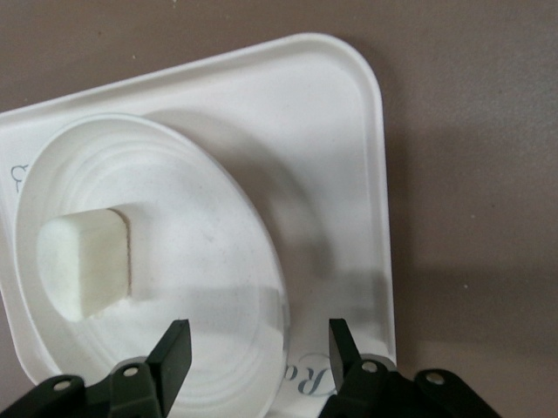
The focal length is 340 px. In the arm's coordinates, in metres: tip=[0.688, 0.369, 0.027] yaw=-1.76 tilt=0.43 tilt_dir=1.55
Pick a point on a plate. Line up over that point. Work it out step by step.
Plate: pixel (210, 261)
Where the gripper would land: (278, 311)
Offset right in the image ≈ -0.045 m
Offset up in the image ≈ 0.022 m
Image right, in the arm's axes = (cos(yaw), sin(yaw)) = (cos(-1.76), sin(-1.76)) = (-0.188, -0.982)
Image up, in the arm's axes = (-sin(yaw), cos(yaw)) = (0.982, -0.188)
Move = offset right * image right + offset up * image up = -0.045 * (-0.188, -0.982) + 0.022 * (0.982, -0.188) = (0.030, 0.040) m
Goal = tip + move = (0.688, 0.369) + (0.030, 0.040) = (0.718, 0.409) m
Length of the move = sqrt(0.030^2 + 0.040^2) = 0.050 m
Lined up before moving (within 0.02 m)? 0.050 >= 0.02, so no
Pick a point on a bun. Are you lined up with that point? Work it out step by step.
Bun: pixel (85, 261)
Where the gripper would land: (278, 311)
Offset right in the image ≈ -0.108 m
Offset up in the image ≈ 0.025 m
Image right, in the arm's axes = (cos(yaw), sin(yaw)) = (cos(-1.76), sin(-1.76)) = (-0.188, -0.982)
Image up, in the arm's axes = (-sin(yaw), cos(yaw)) = (0.982, -0.188)
Move = offset right * image right + offset up * image up = -0.108 * (-0.188, -0.982) + 0.025 * (0.982, -0.188) = (0.045, 0.101) m
Goal = tip + move = (0.688, 0.369) + (0.045, 0.101) = (0.733, 0.470) m
Length of the move = sqrt(0.045^2 + 0.101^2) = 0.111 m
Lined up (within 0.02 m)? 0.111 >= 0.02, so no
